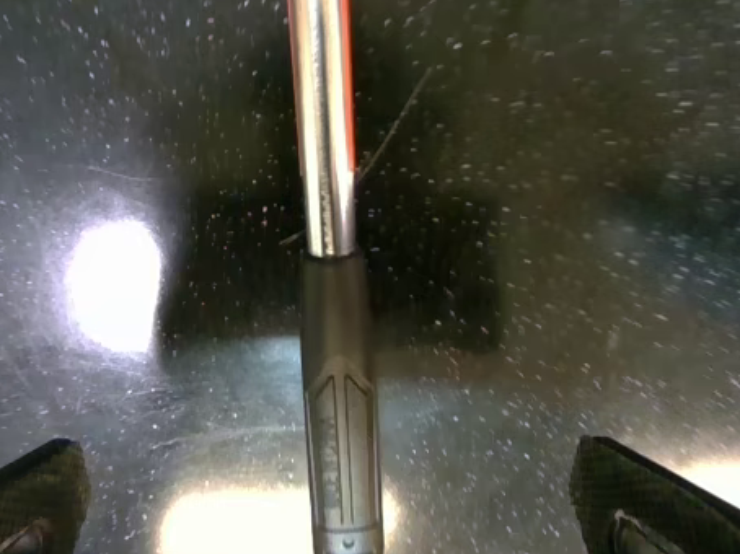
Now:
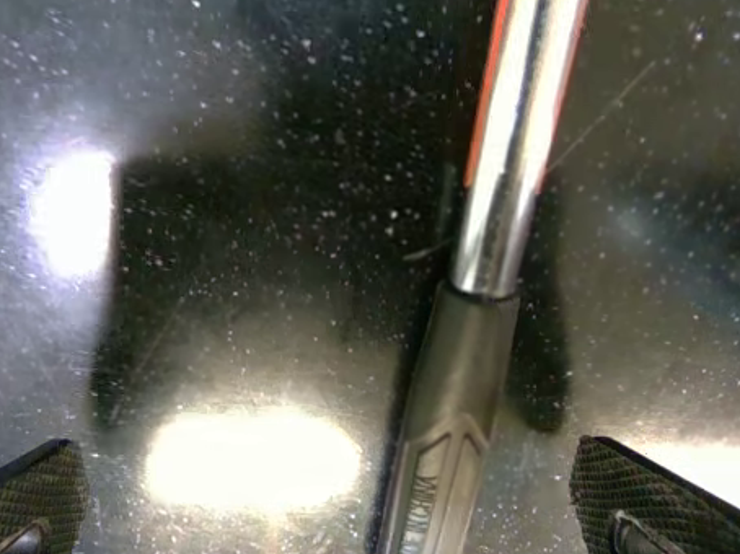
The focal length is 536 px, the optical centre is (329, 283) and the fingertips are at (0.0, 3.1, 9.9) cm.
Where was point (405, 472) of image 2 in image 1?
[311, 419]
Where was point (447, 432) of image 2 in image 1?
[330, 375]
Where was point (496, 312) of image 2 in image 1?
[345, 268]
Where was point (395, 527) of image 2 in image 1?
[315, 472]
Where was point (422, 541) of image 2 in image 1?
[338, 479]
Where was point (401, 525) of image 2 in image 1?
[319, 468]
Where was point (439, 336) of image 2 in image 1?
[308, 297]
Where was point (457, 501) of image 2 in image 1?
[356, 436]
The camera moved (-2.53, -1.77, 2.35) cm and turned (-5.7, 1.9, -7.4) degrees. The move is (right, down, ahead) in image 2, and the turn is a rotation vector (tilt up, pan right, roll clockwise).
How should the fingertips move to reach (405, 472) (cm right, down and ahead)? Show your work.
In image 1: (311, 419)
Lens distortion: small
With the camera's turn undone = (311, 419) rotated by (5.7, -1.9, 7.4) degrees = (280, 359)
Parallax in x = 280 - 405 = -125 px
Pixels from centre = 280 - 329 = -49 px
Depth = (focal length × move right - pixels from centre × move ahead) / parallax = (536 × (-2.53) - (-49) × 2.35) / (-125) = (-1356.08 - (-115.15)) / (-125) = -1240.93 / (-125) = 9.9 cm
Right of the camera = (x - centre x) × depth / focal length = (405 - 329) × 9.9 / 536 = 1.4 cm
Down from the camera = (y - centre y) × depth / focal length = (472 - 283) × 9.9 / 536 = 3.5 cm
Offset = (right, down, depth) - fingertips = (1.4, 3.5, 9.9) - (0.0, 3.1, 9.9) = (1.4, 0.4, 0.0) cm
If I closed now, would that point be between the fingertips? yes
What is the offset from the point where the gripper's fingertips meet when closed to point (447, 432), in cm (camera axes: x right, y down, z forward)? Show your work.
In image 1: (330, 375)
Lens distortion: small
With the camera's turn undone = (330, 375) rotated by (5.7, -1.9, 7.4) degrees = (304, 319)
Parallax in x = 304 - 447 = -143 px
Pixels from centre = 304 - 329 = -25 px
Depth = (focal length × move right - pixels from centre × move ahead) / parallax = (536 × (-2.53) - (-25) × 2.35) / (-143) = (-1356.08 - (-58.75)) / (-143) = -1297.33 / (-143) = 9.1 cm
Right of the camera = (x - centre x) × depth / focal length = (447 - 329) × 9.1 / 536 = 2.0 cm
Down from the camera = (y - centre y) × depth / focal length = (432 - 283) × 9.1 / 536 = 2.5 cm
Offset = (right, down, depth) - fingertips = (2.0, 2.5, 9.1) - (0.0, 3.1, 9.9) = (2.0, -0.6, -0.8) cm
If I closed now, would that point be between the fingertips? yes
